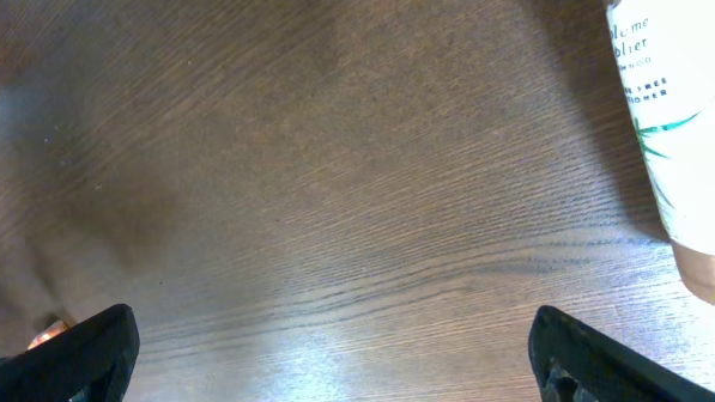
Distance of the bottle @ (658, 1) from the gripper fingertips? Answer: roughly 5.5 inches
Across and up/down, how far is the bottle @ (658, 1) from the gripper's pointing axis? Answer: right: 4.0 inches / up: 2.9 inches
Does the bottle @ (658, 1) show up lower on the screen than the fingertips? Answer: no
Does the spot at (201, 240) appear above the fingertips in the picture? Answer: yes
